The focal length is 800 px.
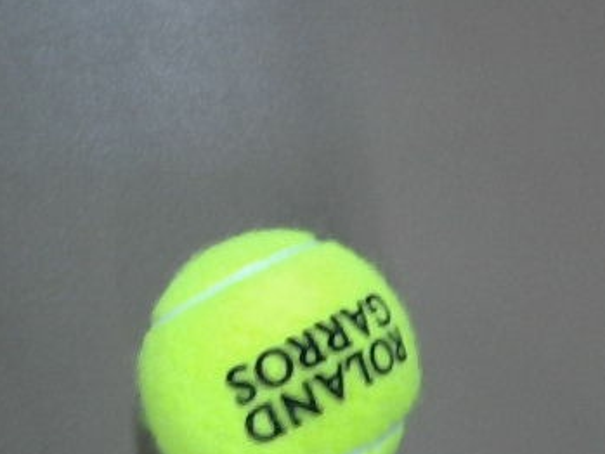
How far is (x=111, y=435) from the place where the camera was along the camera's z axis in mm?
213

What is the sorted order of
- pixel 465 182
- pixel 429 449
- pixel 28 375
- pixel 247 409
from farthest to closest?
1. pixel 465 182
2. pixel 429 449
3. pixel 28 375
4. pixel 247 409

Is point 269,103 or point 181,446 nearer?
point 181,446

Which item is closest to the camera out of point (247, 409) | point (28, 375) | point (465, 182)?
point (247, 409)

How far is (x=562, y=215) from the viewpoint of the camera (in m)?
0.260

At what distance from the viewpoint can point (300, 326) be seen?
0.182m

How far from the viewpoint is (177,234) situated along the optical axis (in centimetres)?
23.0

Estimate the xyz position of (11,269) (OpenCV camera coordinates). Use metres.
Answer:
(-0.081, 0.012, 0.217)

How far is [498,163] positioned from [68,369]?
0.478 ft

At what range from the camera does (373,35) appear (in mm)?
259

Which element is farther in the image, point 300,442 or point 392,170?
point 392,170

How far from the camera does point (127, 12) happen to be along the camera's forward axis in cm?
24.2

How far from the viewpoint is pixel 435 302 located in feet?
0.797

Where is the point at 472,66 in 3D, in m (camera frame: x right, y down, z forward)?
(0.054, -0.051, 0.264)

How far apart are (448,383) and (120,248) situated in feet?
0.341

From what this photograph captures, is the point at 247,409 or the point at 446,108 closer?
the point at 247,409

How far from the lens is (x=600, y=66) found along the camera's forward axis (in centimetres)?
27.5

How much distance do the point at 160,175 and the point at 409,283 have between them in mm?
81

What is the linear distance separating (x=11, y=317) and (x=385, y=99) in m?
0.130

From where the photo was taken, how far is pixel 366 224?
24.4 centimetres

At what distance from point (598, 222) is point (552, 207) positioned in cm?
1.6

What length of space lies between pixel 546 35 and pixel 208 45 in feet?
0.368

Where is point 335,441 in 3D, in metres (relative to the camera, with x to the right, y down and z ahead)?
(0.007, 0.048, 0.180)
